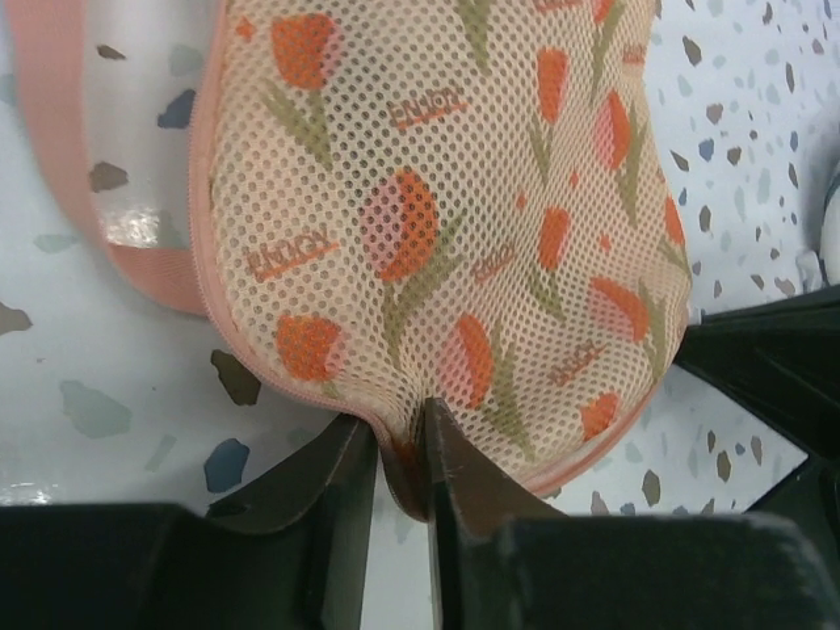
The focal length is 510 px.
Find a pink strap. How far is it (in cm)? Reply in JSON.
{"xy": [47, 26], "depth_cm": 12.8}
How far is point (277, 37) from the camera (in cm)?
12.0
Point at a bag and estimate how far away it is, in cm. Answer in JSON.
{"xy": [433, 213], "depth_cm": 13.8}
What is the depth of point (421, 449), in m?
0.14
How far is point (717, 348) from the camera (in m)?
0.22
